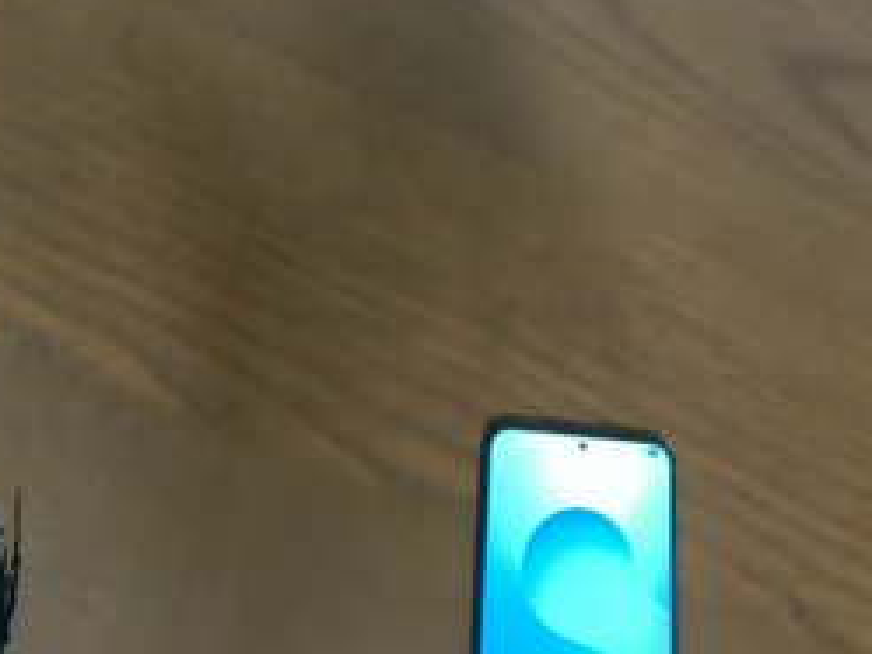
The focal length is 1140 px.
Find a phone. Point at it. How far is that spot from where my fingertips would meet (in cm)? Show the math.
Where the fingertips would meet: at (505, 595), depth ~ 9.5 cm
Phone: at (572, 624), depth ~ 39.8 cm
Ahead = object depth - fingertip depth = 39.8 - 9.5 = 30.3 cm
Right of the fingertips ~ 2.1 cm
Down from the fingertips ~ 11.8 cm
Total distance = sqrt(ahead**2 + right**2 + down**2) = sqrt(30.3**2 + 2.1**2 + 11.8**2) = 32.6 cm
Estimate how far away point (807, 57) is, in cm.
54.7
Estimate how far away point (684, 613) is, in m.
0.422
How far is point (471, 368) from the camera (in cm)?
42.8
